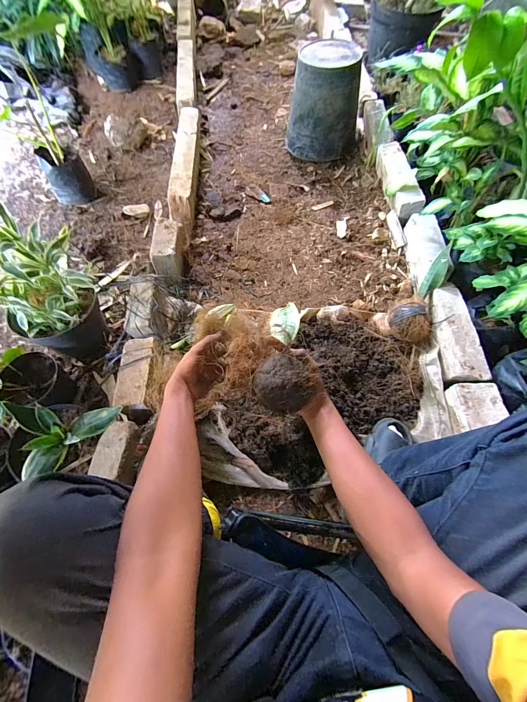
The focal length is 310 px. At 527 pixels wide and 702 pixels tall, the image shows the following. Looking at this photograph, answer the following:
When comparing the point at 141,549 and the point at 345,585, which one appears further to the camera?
the point at 345,585

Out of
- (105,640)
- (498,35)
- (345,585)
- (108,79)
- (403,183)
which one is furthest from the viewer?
(108,79)

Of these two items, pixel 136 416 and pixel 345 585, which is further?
pixel 136 416

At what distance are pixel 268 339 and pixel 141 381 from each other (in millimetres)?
375

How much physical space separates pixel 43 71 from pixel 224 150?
1.060 metres

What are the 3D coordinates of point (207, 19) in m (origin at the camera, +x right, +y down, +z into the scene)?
(-0.344, -2.026, 1.894)

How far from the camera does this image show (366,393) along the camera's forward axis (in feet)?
2.815

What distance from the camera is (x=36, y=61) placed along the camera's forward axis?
153.3 centimetres

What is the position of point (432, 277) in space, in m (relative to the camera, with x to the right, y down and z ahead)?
(0.492, -0.215, 0.903)

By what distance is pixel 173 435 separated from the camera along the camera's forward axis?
0.403 m

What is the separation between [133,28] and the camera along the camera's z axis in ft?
5.265

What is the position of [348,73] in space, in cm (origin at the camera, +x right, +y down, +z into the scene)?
(32.0, -104.5, 117.0)

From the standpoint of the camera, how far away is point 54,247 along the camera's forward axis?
69.2cm

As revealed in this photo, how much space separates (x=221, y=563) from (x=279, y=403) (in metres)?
0.223

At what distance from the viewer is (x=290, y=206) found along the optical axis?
128.5 centimetres

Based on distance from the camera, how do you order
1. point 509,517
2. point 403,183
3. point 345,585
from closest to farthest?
point 509,517, point 345,585, point 403,183

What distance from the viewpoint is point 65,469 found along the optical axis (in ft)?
2.249

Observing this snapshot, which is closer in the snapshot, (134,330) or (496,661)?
(496,661)

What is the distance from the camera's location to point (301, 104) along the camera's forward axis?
4.132 feet

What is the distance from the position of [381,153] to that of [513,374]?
972 millimetres

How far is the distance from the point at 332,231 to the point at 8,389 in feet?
3.758

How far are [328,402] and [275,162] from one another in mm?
1283

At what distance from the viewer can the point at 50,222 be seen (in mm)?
1188
